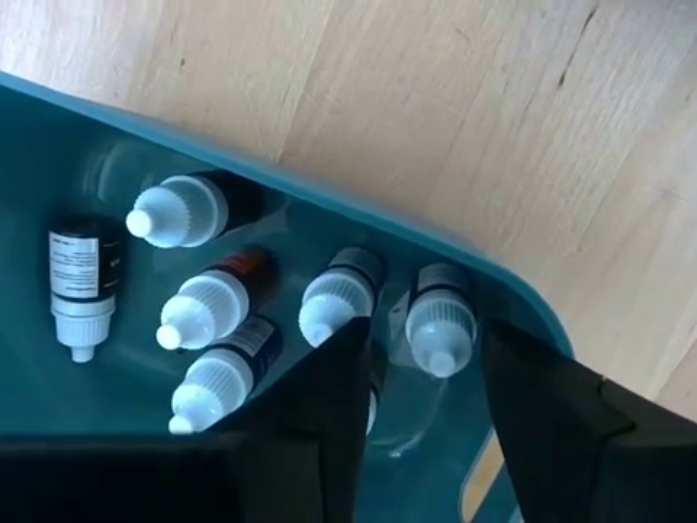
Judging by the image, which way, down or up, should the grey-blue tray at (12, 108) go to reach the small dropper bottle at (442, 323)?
down
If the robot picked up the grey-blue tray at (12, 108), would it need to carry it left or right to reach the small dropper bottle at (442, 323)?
right
